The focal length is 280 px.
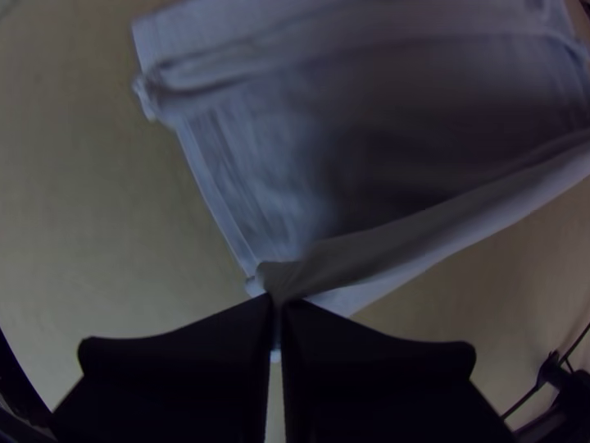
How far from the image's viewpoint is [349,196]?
0.609 feet

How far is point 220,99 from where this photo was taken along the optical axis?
173mm

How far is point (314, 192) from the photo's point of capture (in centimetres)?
18.5

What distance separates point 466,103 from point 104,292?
1.043ft

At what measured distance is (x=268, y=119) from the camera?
178 mm

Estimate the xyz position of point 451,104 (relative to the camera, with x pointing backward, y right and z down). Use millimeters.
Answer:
(-178, 119, -88)

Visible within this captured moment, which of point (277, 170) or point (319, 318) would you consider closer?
point (319, 318)

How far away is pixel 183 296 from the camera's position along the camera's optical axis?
0.603 feet

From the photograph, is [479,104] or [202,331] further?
[479,104]

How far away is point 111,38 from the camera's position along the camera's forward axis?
0.165 m

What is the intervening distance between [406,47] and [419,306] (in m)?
0.202

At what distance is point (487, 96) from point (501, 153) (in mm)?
49

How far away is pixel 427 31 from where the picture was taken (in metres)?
0.175

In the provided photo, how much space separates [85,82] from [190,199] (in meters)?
0.145

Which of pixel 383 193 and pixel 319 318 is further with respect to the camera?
pixel 383 193

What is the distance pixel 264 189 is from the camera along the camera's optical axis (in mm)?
182

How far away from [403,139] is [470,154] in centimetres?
6.0

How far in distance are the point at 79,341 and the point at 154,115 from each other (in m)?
0.204

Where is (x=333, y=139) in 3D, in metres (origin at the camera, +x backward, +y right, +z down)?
(-0.183, 0.026, -0.055)

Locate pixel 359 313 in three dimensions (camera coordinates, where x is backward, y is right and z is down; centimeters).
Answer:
(-19.5, 4.7, 6.6)

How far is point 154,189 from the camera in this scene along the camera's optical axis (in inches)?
7.00
